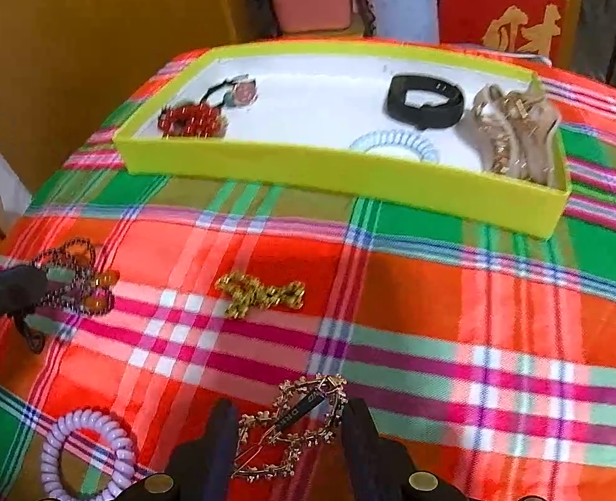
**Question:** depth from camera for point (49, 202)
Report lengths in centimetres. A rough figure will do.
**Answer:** Looks like 26 centimetres.

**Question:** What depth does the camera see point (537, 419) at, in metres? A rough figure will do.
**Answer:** Point (537, 419) sits about 0.12 metres away.

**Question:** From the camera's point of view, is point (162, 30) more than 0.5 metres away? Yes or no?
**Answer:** yes

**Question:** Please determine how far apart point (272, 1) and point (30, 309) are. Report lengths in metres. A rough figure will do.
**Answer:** I'd say 0.91 metres.

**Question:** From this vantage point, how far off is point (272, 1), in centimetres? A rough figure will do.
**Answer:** Depth: 79 centimetres.

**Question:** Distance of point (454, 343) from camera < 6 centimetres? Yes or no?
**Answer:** no

